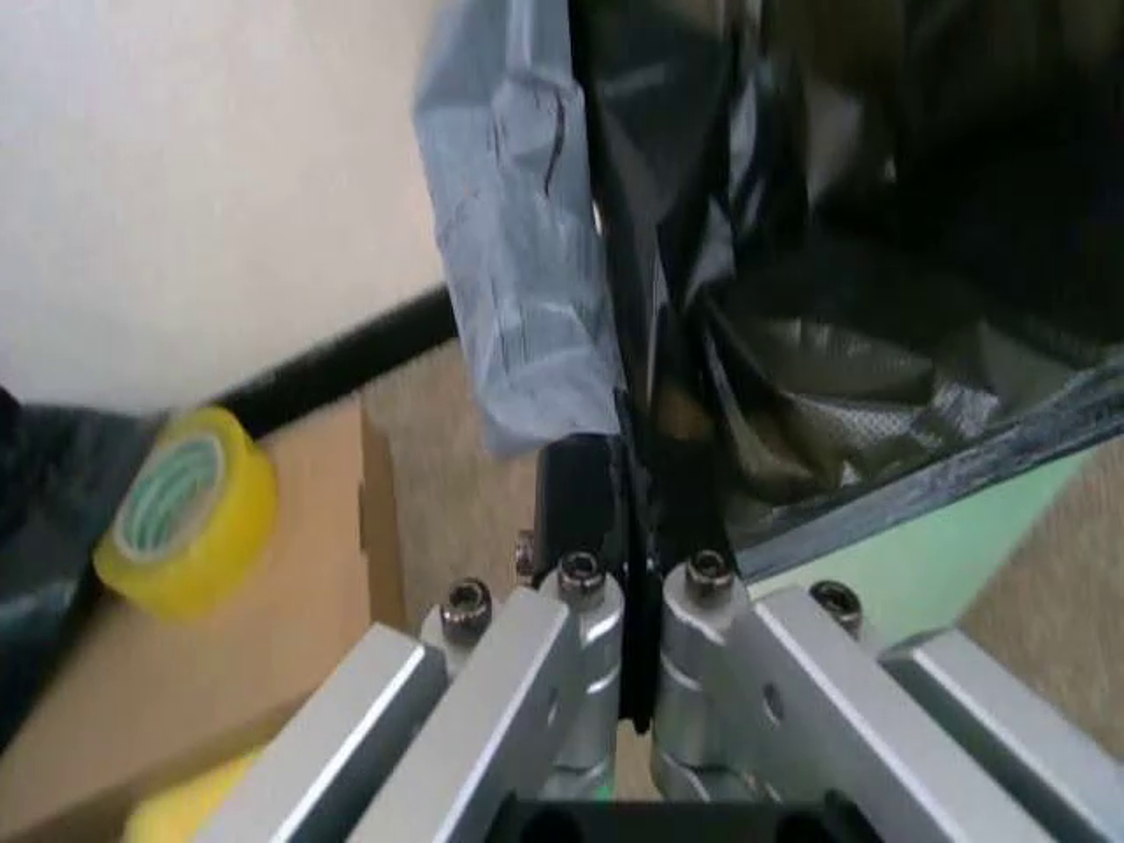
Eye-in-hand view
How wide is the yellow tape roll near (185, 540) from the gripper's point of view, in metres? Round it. Maybe 0.10 m.
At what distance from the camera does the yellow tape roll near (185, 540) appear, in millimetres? The depth is 386 mm.
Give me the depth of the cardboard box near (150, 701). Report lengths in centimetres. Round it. The camera is 38 cm from the cardboard box near (150, 701).
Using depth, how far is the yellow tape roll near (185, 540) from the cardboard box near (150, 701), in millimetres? Somewhere around 84 mm.
